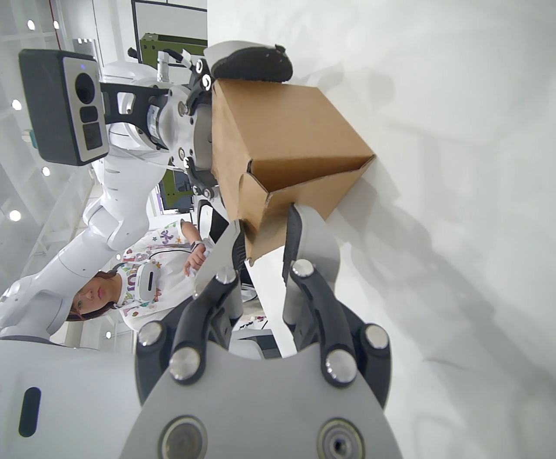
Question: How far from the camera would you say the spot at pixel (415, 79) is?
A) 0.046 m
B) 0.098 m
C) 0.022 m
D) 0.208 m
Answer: B

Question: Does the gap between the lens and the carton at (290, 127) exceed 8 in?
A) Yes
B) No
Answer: B

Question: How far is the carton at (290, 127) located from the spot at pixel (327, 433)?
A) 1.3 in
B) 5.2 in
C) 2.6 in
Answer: B

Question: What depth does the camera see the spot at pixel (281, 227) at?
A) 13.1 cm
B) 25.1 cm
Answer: A

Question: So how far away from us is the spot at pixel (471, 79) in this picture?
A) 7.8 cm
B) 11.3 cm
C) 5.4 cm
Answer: A

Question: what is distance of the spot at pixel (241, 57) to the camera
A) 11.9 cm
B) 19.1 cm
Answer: A

